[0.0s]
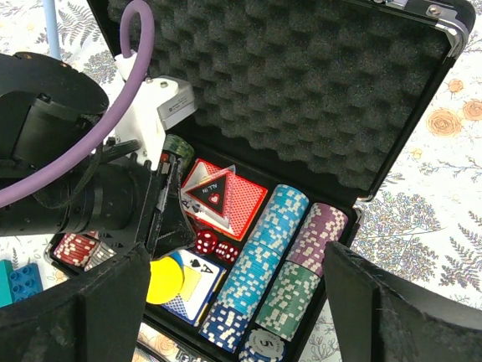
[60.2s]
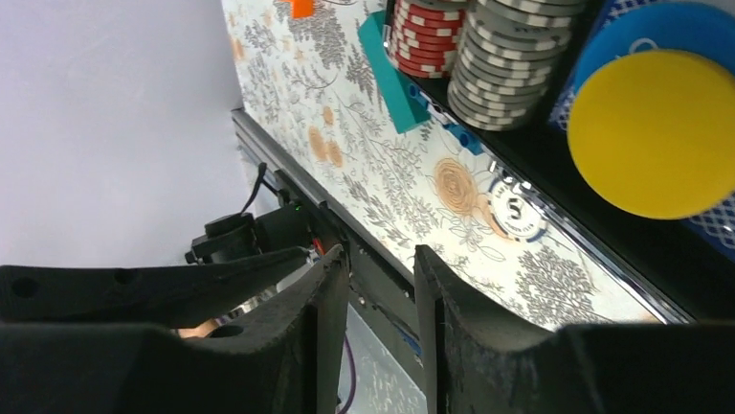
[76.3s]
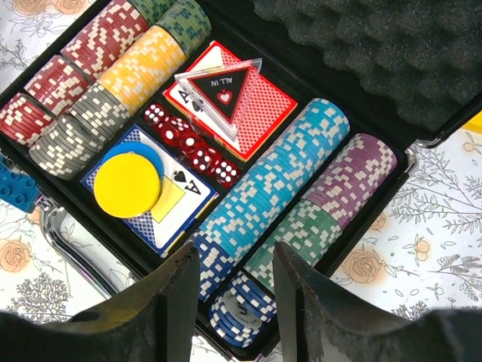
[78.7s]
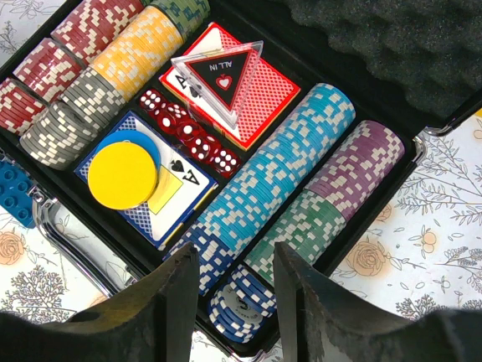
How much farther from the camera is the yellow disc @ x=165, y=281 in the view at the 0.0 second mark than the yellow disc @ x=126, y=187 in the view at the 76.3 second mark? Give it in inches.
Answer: 3.9 inches.
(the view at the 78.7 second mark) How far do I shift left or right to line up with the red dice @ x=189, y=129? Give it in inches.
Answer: 1.4 inches left.
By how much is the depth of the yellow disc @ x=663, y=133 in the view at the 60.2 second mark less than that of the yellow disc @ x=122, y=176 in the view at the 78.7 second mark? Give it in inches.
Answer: 5.8 inches.
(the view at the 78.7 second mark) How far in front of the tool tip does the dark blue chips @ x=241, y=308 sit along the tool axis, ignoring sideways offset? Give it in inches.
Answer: About 0.8 inches.
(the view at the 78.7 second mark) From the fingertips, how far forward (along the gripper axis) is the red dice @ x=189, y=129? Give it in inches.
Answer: About 5.5 inches.
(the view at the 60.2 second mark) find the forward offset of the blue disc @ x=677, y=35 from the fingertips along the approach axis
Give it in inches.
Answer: About 0.8 inches.
